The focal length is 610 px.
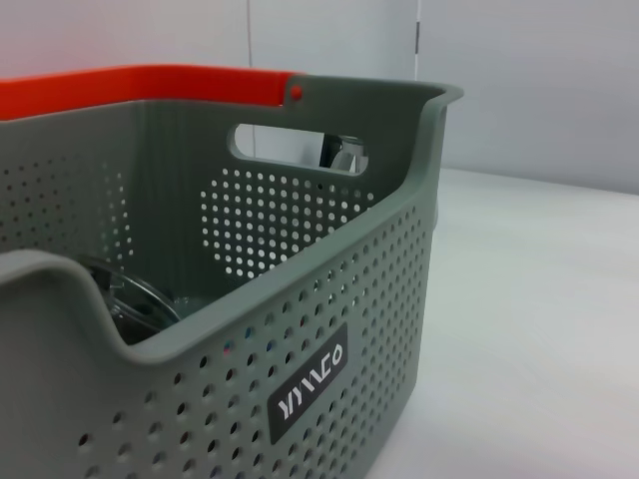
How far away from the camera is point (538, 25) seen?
2.687 feet

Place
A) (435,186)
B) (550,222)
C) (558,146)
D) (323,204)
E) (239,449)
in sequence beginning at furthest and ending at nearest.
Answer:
(558,146), (550,222), (323,204), (435,186), (239,449)

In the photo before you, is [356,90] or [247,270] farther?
[247,270]

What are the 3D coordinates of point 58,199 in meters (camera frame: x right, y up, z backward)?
(-0.168, 0.029, -0.404)

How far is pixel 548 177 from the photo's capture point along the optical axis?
883mm

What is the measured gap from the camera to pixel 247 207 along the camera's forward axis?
457mm

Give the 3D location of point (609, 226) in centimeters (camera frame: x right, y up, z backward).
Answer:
(33.5, 2.0, -69.5)

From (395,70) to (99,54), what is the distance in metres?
0.521

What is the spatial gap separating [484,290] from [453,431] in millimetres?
200

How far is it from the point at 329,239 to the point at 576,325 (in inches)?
13.27

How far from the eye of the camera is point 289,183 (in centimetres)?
43.6

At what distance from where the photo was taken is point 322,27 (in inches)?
27.24

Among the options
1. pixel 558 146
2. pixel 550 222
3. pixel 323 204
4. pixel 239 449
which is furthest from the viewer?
pixel 558 146

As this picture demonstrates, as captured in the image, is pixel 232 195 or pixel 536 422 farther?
pixel 232 195

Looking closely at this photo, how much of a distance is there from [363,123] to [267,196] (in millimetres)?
98

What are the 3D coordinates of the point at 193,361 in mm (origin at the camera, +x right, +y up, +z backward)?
(-34, -33, -170)

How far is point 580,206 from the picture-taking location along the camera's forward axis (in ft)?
2.498

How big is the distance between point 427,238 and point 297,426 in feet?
0.489

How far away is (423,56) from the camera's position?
0.900 m

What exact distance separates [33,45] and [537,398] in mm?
400

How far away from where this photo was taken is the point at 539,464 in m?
0.341

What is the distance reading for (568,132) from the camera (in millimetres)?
849
